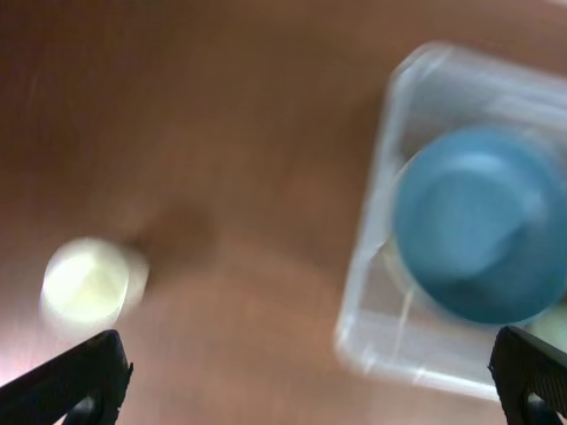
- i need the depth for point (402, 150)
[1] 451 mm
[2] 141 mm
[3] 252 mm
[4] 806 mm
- 1
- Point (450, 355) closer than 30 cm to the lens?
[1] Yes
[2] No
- 2
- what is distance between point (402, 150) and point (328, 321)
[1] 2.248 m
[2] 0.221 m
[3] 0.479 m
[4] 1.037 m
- 2
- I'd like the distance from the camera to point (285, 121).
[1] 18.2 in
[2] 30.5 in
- 1
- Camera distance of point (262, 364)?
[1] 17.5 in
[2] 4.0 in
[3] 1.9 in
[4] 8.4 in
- 1
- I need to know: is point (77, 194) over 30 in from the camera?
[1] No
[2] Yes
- 1
